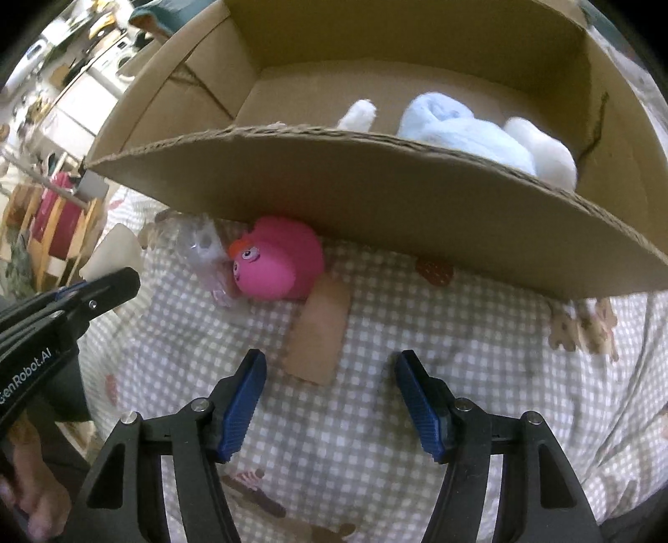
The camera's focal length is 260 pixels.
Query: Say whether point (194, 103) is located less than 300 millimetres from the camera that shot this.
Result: Yes
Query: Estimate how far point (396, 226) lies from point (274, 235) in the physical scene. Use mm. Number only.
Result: 53
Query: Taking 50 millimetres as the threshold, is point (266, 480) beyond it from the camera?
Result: Yes
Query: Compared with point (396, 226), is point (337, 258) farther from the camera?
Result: Yes
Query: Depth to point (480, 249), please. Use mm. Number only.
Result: 84
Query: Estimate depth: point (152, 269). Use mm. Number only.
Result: 160
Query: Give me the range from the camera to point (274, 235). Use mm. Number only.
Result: 110
